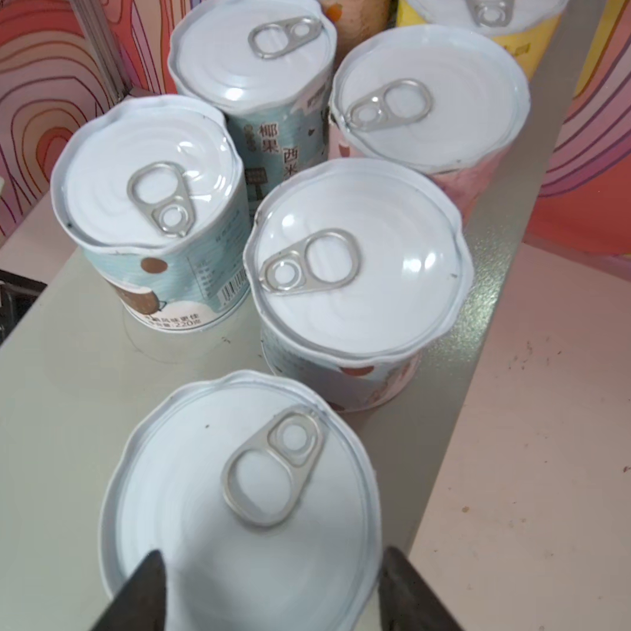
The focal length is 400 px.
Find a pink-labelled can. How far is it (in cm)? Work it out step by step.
Pixel: (431, 102)
Endpoints: (340, 64), (509, 145)
Size in the image = √((509 - 340)² + (145 - 64)²) = 187 px
Actual size ≈ 7.5 cm
Distance from the camera = focal length × actual size / size in the image = 400 × 7.5 / 187 = 16.0 cm
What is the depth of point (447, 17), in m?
0.17
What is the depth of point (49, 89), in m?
0.70
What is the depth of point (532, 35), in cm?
17.0
